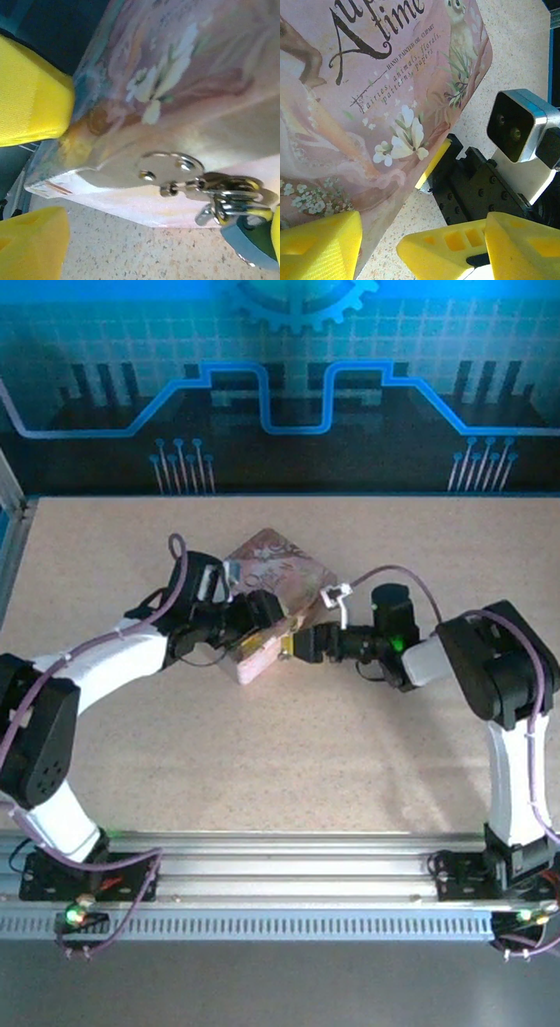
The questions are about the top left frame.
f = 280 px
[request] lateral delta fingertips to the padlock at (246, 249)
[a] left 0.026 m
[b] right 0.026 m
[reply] b
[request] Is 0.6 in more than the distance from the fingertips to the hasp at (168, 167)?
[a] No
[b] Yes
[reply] a
